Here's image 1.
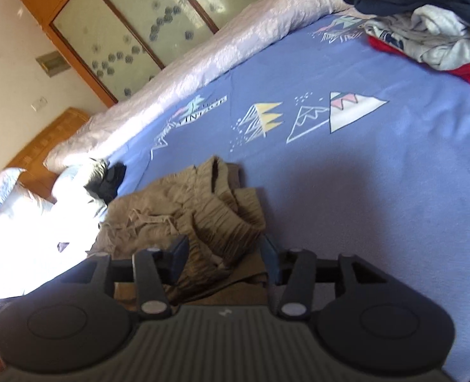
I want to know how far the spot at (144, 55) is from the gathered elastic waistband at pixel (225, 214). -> 8.1 feet.
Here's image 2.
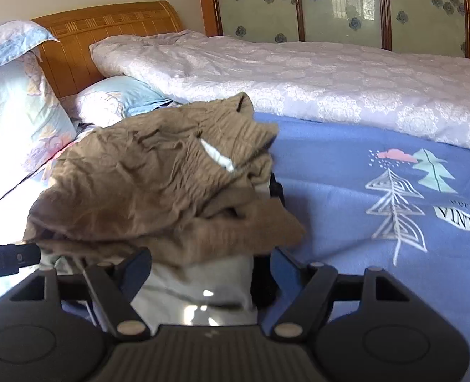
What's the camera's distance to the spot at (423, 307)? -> 0.2 feet.
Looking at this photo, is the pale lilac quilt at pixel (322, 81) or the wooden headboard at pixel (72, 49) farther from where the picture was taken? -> The wooden headboard.
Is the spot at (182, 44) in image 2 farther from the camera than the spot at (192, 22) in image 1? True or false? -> False.
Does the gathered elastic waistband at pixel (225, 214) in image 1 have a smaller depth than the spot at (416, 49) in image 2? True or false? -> True.
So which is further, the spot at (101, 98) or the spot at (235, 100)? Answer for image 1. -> The spot at (101, 98).
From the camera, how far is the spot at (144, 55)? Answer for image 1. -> 6.6 feet.
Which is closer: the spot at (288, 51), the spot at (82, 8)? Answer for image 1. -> The spot at (288, 51).
